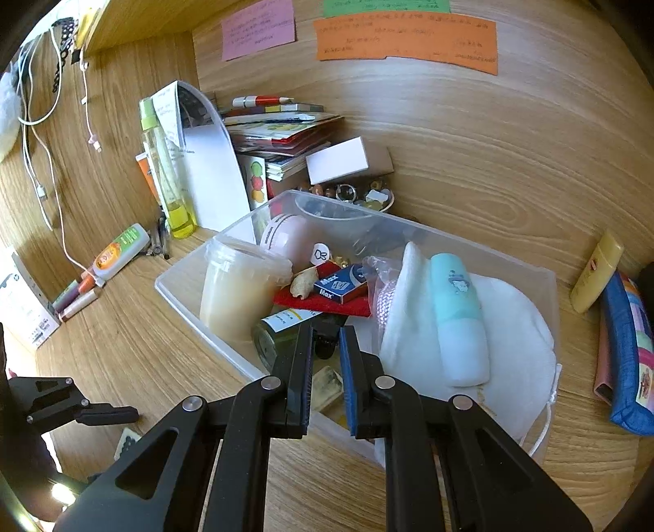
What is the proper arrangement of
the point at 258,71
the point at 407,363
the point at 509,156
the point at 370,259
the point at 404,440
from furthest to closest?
the point at 258,71 > the point at 509,156 > the point at 370,259 > the point at 407,363 > the point at 404,440

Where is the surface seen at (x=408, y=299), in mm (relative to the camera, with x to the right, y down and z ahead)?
(42, 13, 118)

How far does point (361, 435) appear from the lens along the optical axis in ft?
0.215

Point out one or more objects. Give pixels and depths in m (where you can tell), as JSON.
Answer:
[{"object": "white box", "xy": [339, 164], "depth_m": 0.238}, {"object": "mint bottle", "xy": [460, 315], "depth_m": 0.100}, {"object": "blue pouch", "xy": [626, 356]}, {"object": "cream tub", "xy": [237, 291], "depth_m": 0.162}]

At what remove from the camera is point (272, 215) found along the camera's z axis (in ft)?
0.779

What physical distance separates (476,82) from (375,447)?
30.0 cm

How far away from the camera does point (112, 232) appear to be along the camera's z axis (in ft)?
1.012

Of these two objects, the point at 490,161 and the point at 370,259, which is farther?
the point at 490,161

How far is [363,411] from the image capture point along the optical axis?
0.231ft

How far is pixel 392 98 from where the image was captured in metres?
0.225

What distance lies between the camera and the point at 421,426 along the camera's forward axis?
0.057 metres

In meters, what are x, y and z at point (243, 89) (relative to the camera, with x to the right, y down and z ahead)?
(-0.125, -0.288, 0.308)

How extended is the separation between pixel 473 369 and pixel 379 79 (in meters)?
0.287

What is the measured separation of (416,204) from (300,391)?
276 mm

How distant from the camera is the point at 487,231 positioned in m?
0.255

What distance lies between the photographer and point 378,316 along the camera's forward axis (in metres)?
0.131

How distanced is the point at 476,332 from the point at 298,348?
0.255ft

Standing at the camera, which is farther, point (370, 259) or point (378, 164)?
point (378, 164)
